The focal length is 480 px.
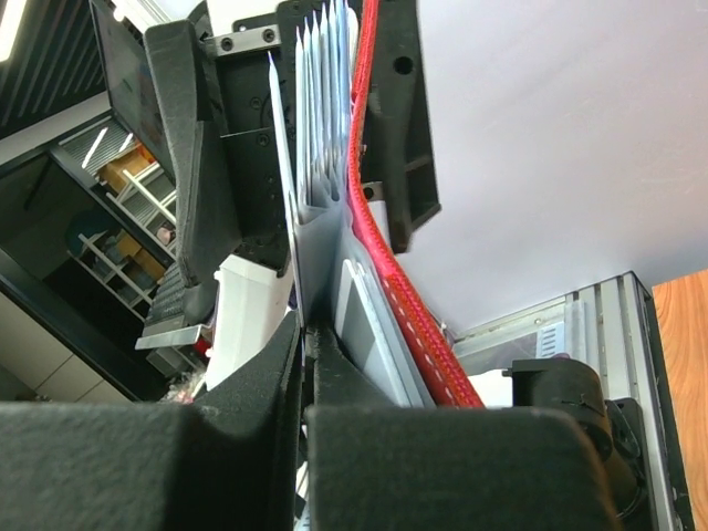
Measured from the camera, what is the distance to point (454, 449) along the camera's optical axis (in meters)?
0.03

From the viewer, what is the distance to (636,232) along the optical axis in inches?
23.93

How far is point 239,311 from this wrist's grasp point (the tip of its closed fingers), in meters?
0.23

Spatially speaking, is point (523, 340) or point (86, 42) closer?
point (523, 340)

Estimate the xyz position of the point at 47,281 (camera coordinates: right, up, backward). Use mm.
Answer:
(-2574, -134, -3827)

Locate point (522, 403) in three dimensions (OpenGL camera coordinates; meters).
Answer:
(0.134, -0.110, -0.387)

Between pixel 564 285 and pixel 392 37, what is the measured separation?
586mm

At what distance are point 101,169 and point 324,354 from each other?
4639 millimetres

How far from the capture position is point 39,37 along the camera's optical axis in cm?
324.5

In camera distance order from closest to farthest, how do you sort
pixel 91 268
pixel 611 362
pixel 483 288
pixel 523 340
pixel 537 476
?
pixel 537 476 → pixel 611 362 → pixel 523 340 → pixel 483 288 → pixel 91 268

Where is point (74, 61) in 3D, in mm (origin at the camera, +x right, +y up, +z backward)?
(-2355, 1723, -3843)

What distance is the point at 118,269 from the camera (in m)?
4.22

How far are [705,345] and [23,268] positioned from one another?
14.020 feet

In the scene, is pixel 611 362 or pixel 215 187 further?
pixel 611 362

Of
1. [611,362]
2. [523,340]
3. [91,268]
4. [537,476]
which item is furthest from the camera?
[91,268]

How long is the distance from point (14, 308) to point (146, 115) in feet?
12.24

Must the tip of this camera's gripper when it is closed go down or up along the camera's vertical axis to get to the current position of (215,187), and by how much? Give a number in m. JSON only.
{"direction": "up", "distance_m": 0.050}

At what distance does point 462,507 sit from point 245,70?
9.01 inches

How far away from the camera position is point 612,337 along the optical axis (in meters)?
0.58

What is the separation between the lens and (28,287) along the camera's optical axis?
3.57 metres

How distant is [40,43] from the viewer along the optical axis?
3.30 meters

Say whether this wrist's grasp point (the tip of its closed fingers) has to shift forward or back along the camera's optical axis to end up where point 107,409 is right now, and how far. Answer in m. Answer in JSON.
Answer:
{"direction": "back", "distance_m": 0.115}

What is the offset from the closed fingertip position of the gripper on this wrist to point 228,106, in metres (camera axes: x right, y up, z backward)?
(-0.046, 0.094, -0.075)

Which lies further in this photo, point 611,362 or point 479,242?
point 479,242

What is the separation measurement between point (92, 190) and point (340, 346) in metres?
4.64

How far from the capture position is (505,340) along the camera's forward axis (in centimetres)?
71.2

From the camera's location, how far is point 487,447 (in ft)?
0.11
